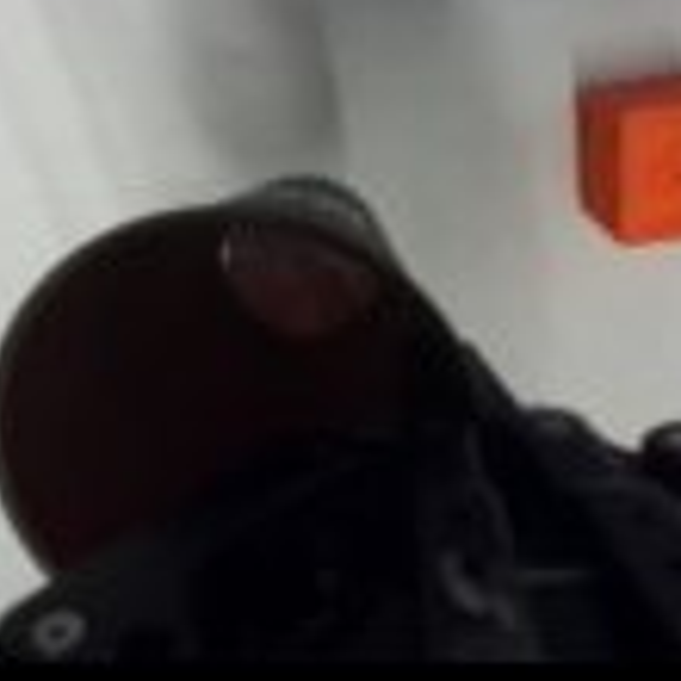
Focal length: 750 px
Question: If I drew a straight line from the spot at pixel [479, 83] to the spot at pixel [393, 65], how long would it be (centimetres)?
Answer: approximately 3.8 centimetres

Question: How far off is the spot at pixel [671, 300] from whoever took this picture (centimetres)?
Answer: approximately 35.5 centimetres

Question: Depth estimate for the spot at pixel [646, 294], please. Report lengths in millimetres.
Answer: approximately 353 millimetres

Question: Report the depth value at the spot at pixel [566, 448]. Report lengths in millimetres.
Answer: approximately 112 millimetres

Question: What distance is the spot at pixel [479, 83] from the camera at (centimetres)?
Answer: approximately 31.3 centimetres

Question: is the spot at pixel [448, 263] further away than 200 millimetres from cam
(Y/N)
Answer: Y

